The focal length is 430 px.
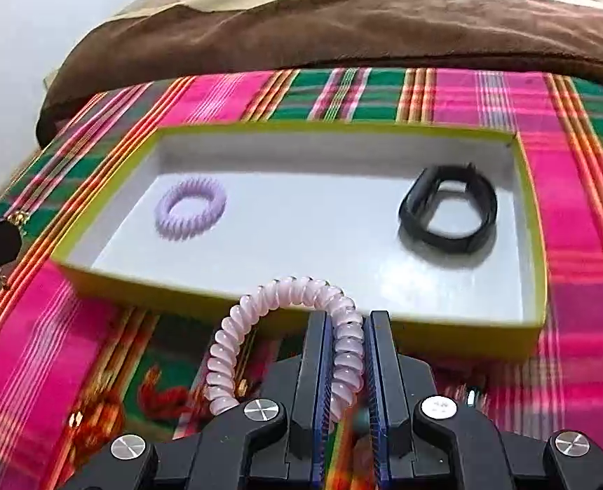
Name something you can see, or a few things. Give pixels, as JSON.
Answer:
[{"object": "pink coil tie", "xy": [274, 300]}]

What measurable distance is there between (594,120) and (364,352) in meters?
0.324

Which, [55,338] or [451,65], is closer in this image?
[55,338]

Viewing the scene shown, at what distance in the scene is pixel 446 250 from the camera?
0.754 ft

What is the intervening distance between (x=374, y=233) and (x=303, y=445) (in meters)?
0.190

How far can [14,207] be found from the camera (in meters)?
0.354

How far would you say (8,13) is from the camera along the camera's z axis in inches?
45.71

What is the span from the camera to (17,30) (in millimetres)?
1230

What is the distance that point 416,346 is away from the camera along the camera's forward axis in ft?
0.623

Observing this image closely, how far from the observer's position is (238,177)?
317 millimetres

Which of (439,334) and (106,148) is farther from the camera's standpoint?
(106,148)

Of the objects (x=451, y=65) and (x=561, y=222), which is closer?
(x=561, y=222)

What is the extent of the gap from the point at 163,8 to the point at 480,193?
89.2 cm

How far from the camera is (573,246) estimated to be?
0.718 feet

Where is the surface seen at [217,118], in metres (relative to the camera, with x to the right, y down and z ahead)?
(-0.082, -0.120, 0.397)

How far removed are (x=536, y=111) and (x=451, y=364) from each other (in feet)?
0.831

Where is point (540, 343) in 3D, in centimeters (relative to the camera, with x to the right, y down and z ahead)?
(11.6, 5.1, 18.5)

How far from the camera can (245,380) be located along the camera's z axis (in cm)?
20.4
